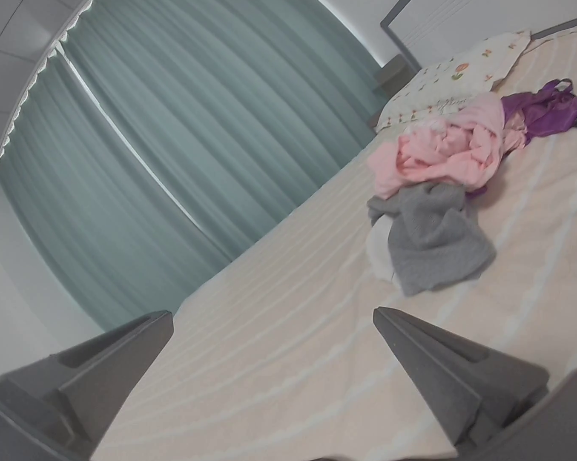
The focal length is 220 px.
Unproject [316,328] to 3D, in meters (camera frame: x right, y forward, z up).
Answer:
(0.049, 0.360, -0.165)

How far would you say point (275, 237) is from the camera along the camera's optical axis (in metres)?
1.000

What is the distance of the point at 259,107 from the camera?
1.258m

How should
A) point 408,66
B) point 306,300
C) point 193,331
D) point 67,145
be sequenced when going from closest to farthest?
point 306,300 < point 193,331 < point 408,66 < point 67,145

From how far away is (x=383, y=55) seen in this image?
1.112 m

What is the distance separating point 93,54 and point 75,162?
899 mm

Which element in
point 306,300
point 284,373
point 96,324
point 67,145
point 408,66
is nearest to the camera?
point 284,373

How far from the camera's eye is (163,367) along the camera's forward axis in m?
0.632

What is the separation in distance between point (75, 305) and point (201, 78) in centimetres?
238.7

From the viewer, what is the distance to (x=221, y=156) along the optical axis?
1328 millimetres

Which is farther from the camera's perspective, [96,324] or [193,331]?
[96,324]

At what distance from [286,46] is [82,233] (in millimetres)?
2176

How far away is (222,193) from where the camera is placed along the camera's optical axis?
4.596 ft

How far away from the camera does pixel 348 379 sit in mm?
243

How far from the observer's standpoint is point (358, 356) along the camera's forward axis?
0.262m

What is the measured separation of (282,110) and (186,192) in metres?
0.838

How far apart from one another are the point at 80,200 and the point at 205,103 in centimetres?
131.6

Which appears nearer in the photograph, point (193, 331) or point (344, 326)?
point (344, 326)

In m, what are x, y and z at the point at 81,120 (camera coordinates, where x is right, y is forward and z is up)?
(-1.605, 1.131, 0.822)

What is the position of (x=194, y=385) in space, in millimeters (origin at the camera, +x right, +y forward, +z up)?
(-209, 437, -370)

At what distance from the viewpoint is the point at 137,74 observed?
1.091 metres

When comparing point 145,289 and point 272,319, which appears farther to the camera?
point 145,289

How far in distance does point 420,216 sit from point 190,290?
1.689 m
